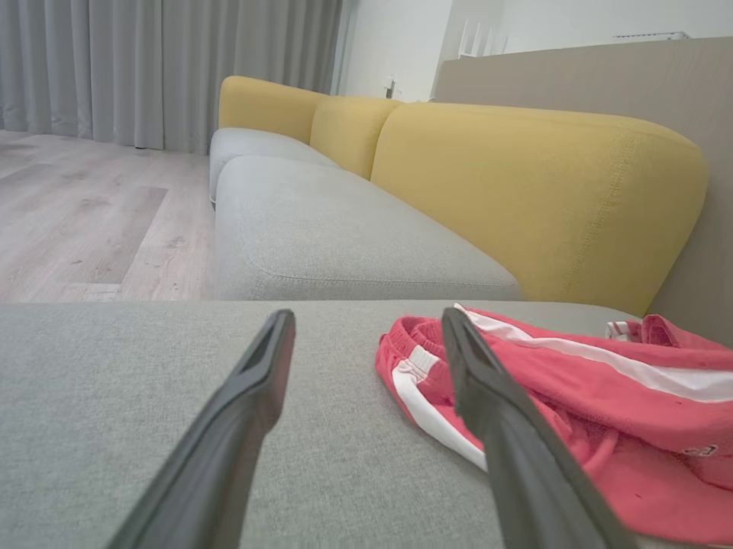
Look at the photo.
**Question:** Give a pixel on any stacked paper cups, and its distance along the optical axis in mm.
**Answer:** I can't see the stacked paper cups here.

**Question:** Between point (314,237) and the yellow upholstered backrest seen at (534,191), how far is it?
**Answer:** approx 482 mm

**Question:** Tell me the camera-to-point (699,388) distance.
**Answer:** Roughly 255 mm.

